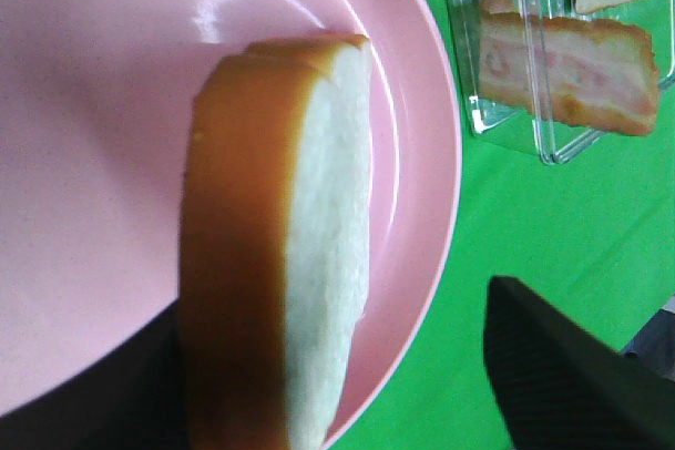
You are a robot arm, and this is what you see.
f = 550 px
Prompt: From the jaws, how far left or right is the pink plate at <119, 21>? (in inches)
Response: Left 2.6 inches.

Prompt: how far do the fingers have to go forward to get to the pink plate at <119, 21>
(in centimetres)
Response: 6.4 centimetres.

